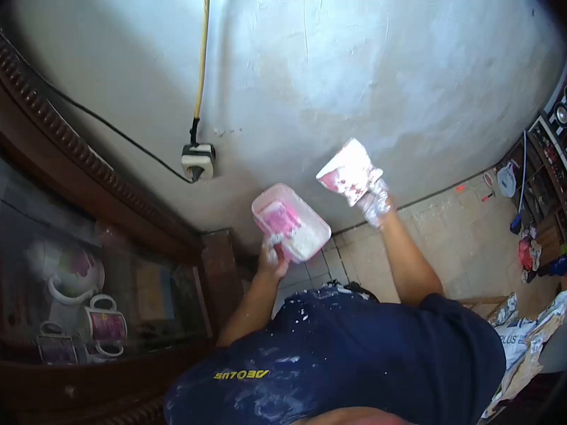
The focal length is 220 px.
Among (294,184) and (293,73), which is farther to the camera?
(294,184)

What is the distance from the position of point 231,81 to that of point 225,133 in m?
0.130

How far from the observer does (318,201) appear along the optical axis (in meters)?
0.916

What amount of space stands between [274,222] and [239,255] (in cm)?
47.8

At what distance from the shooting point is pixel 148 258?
1.474ft

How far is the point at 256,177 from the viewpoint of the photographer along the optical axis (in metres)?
0.642

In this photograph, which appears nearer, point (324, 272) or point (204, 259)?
point (204, 259)

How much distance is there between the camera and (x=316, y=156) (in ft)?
2.066

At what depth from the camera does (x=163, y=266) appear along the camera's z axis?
0.513 meters

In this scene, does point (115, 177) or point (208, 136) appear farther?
point (208, 136)

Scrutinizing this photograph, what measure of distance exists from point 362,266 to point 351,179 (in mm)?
1116

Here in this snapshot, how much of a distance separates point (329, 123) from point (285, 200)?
24.1cm

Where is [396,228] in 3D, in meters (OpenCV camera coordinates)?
(0.243, 0.036, 0.422)

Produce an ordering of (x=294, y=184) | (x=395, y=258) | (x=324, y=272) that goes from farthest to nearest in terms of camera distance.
(x=324, y=272) → (x=294, y=184) → (x=395, y=258)

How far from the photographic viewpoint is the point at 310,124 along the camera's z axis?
496 mm

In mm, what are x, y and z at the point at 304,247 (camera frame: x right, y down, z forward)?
(52, 87, 537)

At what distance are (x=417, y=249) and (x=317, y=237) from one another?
0.259 meters

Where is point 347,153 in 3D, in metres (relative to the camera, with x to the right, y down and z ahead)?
(0.142, -0.131, 0.458)

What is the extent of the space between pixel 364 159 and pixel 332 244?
111.2 cm

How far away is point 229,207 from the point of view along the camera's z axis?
0.769 metres

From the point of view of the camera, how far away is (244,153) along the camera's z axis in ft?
1.724

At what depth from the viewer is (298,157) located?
0.611 metres

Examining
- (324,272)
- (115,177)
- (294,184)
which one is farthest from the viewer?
(324,272)
